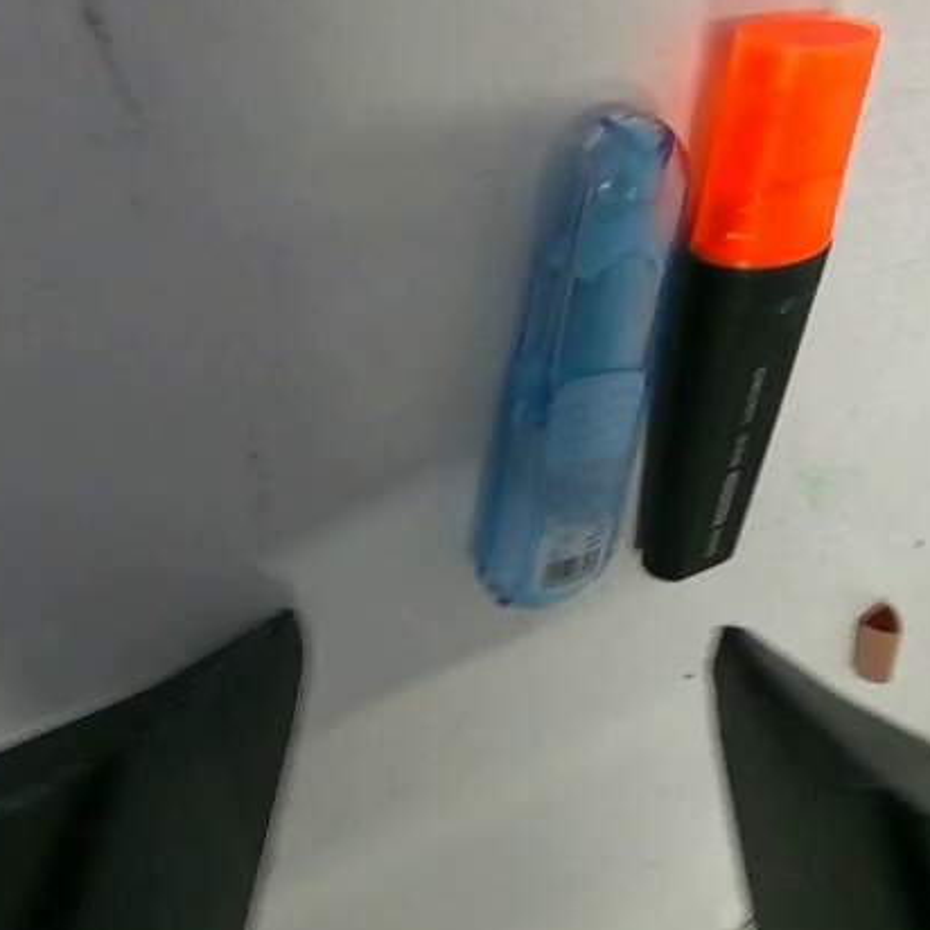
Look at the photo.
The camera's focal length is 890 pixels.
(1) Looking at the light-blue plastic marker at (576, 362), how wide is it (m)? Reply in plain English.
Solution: Width-wise, the light-blue plastic marker at (576, 362) comes in at 0.02 m.
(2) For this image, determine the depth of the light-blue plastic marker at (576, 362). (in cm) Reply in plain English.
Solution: Seen from the camera, the light-blue plastic marker at (576, 362) lies at a depth of 14 cm.
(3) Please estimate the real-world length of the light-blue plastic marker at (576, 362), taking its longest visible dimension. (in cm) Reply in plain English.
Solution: The length of the light-blue plastic marker at (576, 362) is about 8 cm.
